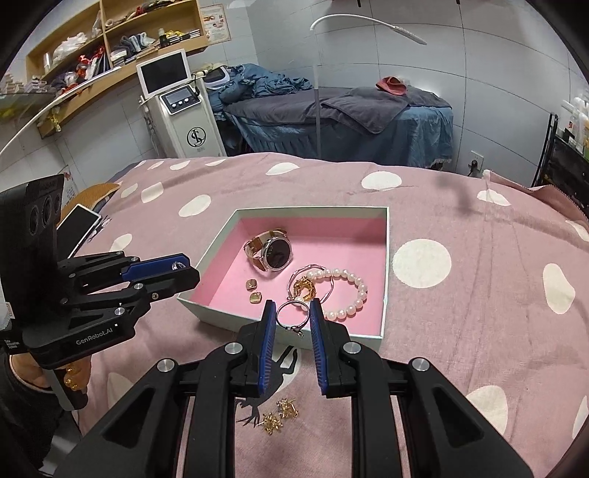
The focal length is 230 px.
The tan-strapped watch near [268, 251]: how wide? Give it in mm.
approx. 51 mm
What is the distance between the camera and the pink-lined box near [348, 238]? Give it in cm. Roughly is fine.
approx. 28 cm
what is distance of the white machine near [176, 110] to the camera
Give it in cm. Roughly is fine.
approx. 104 cm
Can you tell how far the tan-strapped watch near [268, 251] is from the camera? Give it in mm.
approx. 250 mm
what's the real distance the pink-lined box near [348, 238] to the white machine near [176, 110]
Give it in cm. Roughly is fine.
approx. 136 cm
